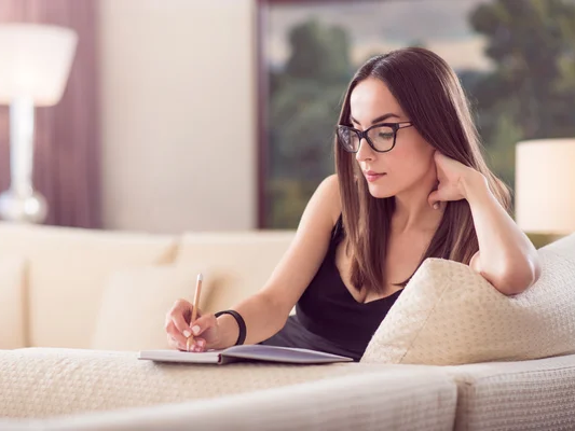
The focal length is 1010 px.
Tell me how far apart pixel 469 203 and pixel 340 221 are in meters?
0.44

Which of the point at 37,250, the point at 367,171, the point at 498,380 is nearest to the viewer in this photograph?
the point at 498,380

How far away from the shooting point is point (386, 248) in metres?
2.34

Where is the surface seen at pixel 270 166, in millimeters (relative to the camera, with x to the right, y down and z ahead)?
(-86, -244, 4992)

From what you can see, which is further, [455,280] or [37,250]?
[37,250]

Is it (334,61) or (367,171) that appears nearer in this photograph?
(367,171)

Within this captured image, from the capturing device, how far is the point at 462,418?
142cm

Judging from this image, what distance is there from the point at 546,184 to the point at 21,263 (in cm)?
187

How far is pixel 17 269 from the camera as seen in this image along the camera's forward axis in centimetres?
362

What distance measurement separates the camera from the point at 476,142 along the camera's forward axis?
2242mm

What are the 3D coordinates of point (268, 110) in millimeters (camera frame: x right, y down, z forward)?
(-96, -521, 4976)

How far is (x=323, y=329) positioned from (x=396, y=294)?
8.7 inches

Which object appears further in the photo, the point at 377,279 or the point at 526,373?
the point at 377,279

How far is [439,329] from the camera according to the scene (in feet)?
5.44

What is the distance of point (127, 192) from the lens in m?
5.24

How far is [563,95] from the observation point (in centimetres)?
449

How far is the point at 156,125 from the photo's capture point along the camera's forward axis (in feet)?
16.9

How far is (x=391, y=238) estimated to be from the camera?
7.73 feet

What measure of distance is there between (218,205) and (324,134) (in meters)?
0.66

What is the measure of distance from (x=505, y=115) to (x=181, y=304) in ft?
9.71

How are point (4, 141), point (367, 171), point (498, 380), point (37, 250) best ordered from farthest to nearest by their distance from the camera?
point (4, 141), point (37, 250), point (367, 171), point (498, 380)

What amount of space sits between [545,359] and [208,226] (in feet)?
11.3

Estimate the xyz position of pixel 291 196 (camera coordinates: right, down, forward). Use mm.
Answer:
(21, -93, 4977)
